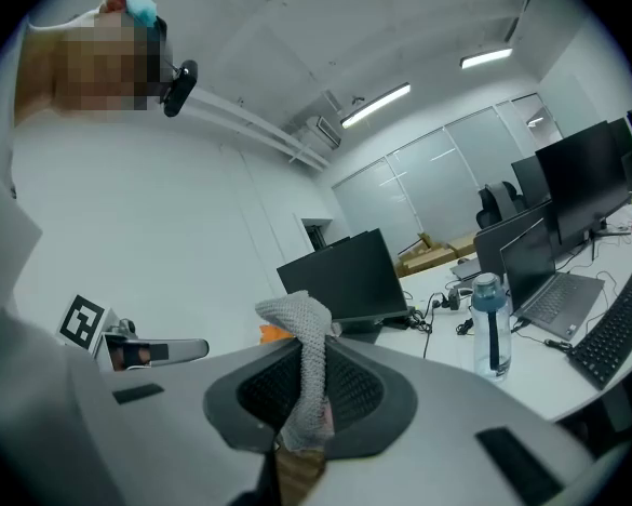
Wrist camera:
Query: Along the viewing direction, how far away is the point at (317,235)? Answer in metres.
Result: 3.195 metres
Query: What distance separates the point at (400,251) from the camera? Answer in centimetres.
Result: 284.8 centimetres
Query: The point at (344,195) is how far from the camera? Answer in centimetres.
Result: 314.8 centimetres
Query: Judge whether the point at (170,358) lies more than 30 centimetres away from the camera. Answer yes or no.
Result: No
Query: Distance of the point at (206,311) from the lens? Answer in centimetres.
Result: 95.1 centimetres
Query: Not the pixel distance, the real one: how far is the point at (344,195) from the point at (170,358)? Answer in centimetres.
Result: 335.3 centimetres
